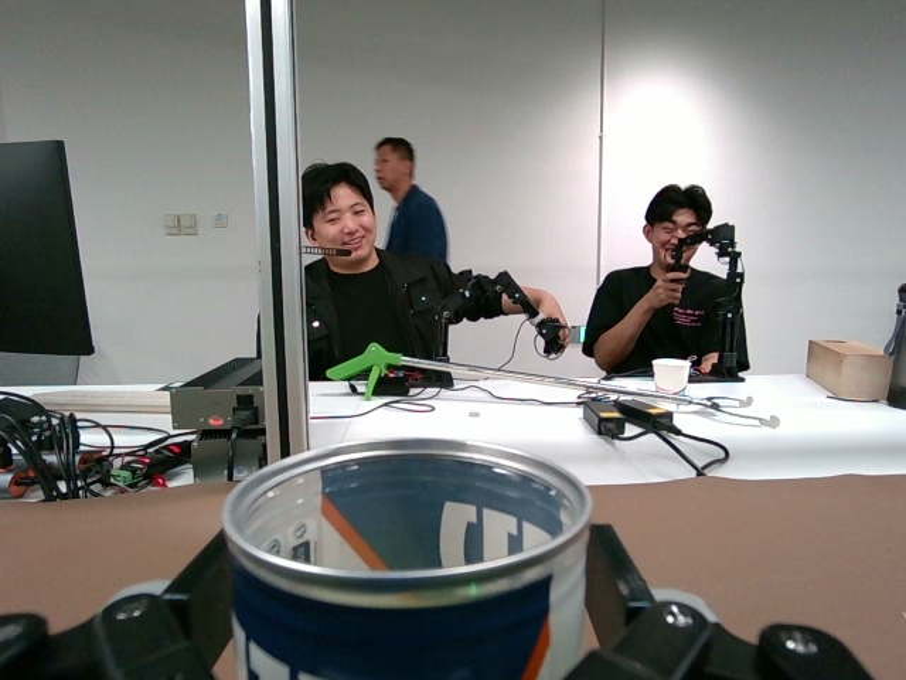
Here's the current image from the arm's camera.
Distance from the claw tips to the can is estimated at 0.8 inches.
